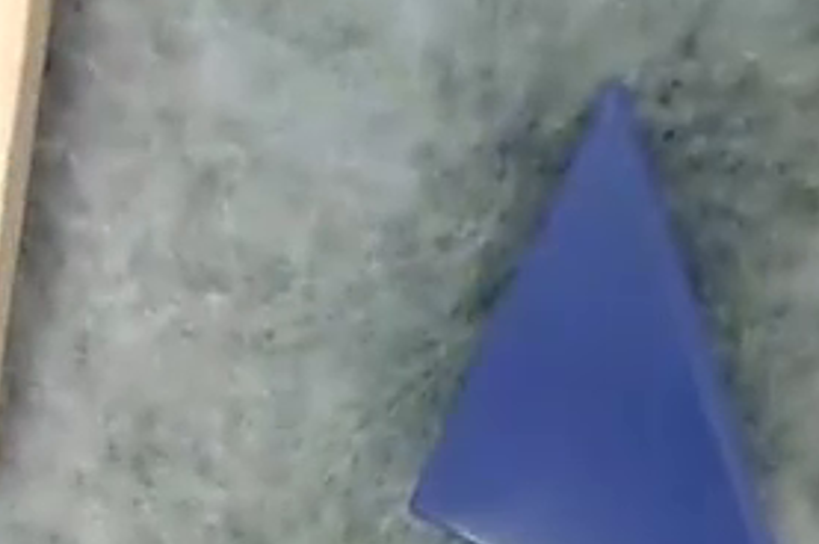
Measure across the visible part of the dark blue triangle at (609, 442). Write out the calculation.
Physical size: about 3.3 cm
Edges: (411, 506), (726, 405)
Apparent size = sqrt((726 - 411)^2 + (506 - 405)^2) = 331 px
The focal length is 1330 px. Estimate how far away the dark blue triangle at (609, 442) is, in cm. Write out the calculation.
Distance from the camera = focal length * physical size / apparent size = 1330 * 3.3 / 331 = 13.3 cm
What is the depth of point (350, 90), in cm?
13.3
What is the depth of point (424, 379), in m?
0.144
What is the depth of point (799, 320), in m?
0.142
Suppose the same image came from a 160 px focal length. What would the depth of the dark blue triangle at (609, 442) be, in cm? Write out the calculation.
Distance from the camera = focal length * physical size / apparent size = 160 * 3.3 / 331 = 1.6 cm
